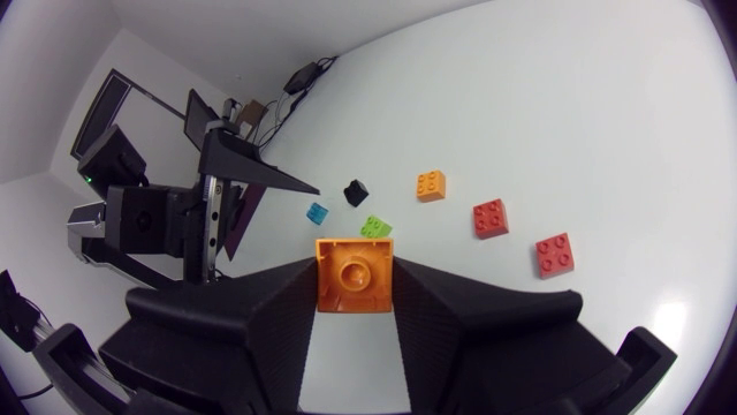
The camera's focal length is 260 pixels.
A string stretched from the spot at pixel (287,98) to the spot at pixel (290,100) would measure thirteen centimetres.
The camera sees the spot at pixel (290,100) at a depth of one hundred nineteen centimetres.
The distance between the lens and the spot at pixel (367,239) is eleven centimetres.
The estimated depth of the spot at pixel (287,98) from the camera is one hundred twenty-nine centimetres.
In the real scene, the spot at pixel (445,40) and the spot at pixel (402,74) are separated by twelve centimetres, point to point.
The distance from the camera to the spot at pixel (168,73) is two hundred four centimetres.
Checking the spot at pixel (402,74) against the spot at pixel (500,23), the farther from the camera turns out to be the spot at pixel (402,74).
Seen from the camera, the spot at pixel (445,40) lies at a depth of forty-seven centimetres.
